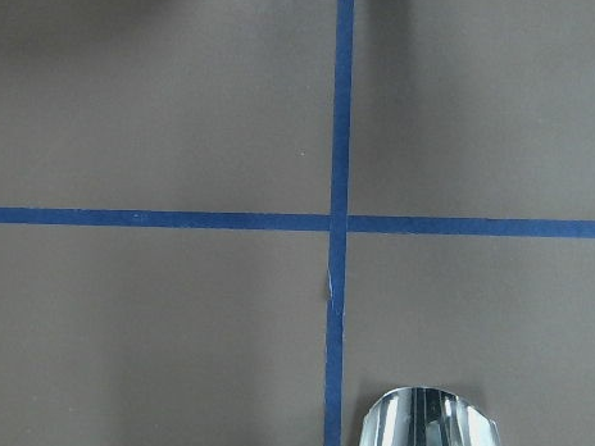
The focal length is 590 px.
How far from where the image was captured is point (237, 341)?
1.150 ft

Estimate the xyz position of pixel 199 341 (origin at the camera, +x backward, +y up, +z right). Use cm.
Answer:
(-35.1, -7.1, -5.9)

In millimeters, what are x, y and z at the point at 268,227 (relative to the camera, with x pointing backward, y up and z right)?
(-357, -3, -17)

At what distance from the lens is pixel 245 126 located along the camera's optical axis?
0.363m

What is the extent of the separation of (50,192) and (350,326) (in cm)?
20.2

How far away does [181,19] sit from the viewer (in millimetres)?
370

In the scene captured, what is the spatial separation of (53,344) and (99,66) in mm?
175

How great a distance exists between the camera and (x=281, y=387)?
347 mm

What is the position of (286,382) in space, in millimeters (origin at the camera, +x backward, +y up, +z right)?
(-348, -95, -6)

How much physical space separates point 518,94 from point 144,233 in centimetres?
23.8

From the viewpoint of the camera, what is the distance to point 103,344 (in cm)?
35.1

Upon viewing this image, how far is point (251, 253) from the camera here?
35.5 cm

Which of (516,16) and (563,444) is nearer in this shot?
(563,444)

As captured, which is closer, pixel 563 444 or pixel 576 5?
pixel 563 444

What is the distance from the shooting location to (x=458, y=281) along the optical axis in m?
0.352

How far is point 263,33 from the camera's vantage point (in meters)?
0.369

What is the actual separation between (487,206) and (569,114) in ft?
0.236

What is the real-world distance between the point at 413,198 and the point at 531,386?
127mm

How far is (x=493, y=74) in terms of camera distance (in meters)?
0.364

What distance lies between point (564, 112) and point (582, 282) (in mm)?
100
